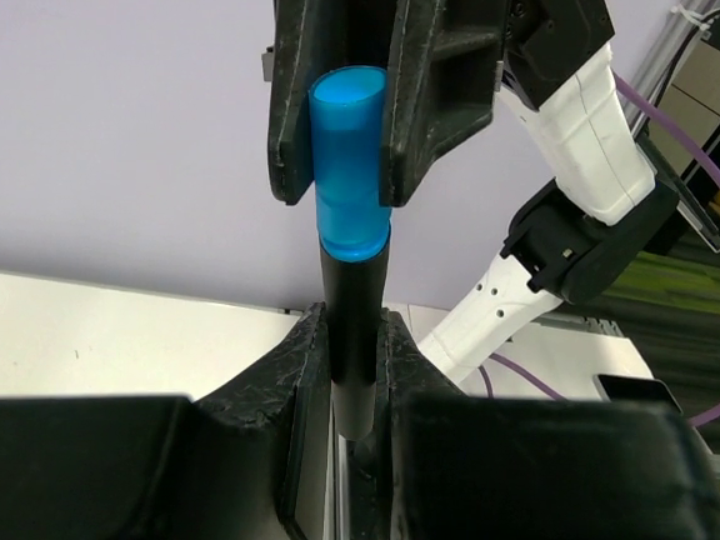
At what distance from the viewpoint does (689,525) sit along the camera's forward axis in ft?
0.10

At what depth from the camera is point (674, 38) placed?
0.56m

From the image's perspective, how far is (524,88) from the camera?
0.857 ft

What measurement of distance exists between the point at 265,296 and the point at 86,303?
0.26 m

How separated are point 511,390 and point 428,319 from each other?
0.18m

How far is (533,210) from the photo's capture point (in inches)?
17.65

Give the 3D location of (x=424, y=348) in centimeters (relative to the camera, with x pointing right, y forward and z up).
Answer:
(6.7, 51.1, -8.1)

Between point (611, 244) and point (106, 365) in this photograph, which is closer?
point (611, 244)

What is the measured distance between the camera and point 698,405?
2.12 m

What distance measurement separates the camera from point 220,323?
2.424 ft

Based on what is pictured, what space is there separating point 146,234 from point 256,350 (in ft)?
0.77

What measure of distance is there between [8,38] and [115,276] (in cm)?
35.0

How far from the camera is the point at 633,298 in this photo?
8.693 feet

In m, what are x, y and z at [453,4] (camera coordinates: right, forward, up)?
(0.026, 0.133, 0.073)

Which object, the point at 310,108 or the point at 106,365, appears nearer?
the point at 310,108

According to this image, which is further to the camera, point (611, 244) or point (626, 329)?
point (626, 329)

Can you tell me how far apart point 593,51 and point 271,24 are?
1.327 ft

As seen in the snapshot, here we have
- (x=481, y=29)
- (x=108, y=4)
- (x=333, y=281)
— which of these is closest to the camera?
(x=333, y=281)

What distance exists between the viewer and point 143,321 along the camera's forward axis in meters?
0.70

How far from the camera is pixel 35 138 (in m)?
0.62

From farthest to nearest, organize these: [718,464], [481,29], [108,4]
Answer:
[718,464]
[108,4]
[481,29]

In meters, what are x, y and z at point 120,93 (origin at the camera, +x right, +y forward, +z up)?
(-0.288, 0.593, 0.213)

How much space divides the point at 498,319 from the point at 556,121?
0.711 feet
